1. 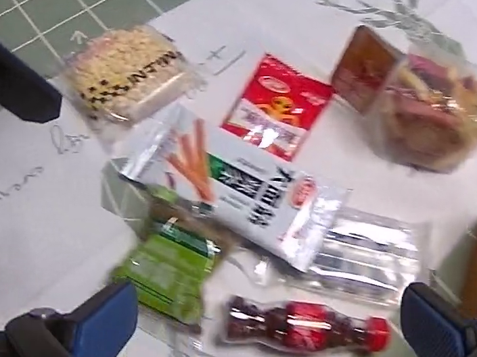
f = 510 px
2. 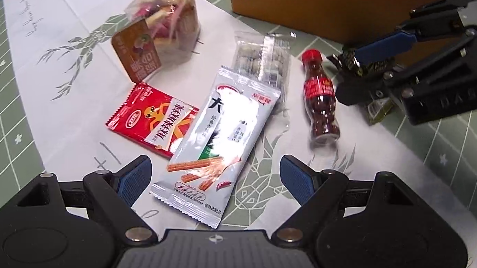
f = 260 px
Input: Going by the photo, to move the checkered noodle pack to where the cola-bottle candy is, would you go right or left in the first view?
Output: right
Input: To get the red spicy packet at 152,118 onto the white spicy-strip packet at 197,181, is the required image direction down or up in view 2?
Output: down
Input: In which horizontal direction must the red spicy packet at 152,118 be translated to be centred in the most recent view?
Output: right
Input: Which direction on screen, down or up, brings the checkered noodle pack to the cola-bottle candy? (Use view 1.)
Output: down
